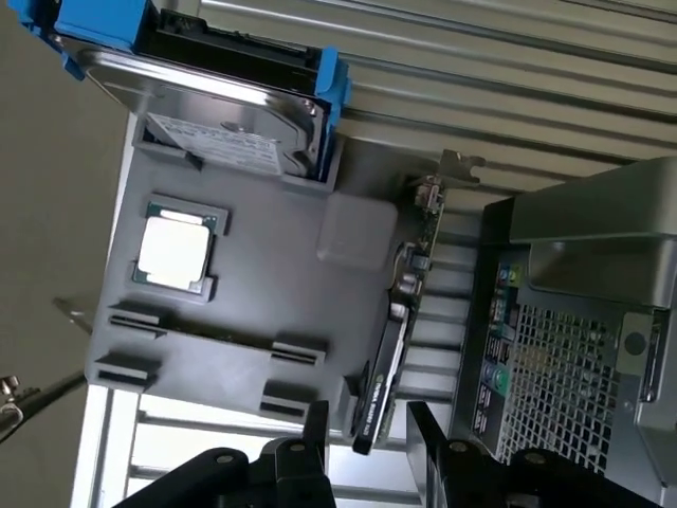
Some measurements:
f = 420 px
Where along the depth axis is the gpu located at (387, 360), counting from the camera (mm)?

227

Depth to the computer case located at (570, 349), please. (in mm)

207

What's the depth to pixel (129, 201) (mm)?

286

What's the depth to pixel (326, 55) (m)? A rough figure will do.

0.14

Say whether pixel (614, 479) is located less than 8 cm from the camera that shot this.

No

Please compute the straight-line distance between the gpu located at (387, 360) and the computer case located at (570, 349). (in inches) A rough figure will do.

4

